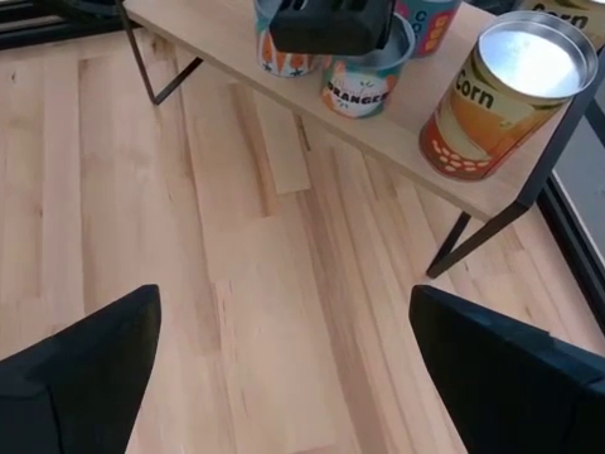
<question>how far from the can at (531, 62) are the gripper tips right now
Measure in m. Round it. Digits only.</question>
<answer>0.24</answer>
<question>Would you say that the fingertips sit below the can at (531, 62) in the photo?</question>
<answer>yes</answer>
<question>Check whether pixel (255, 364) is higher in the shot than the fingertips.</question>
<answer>no</answer>
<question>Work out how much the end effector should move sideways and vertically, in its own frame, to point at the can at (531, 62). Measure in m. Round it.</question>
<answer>0.16 right / 0.06 up</answer>
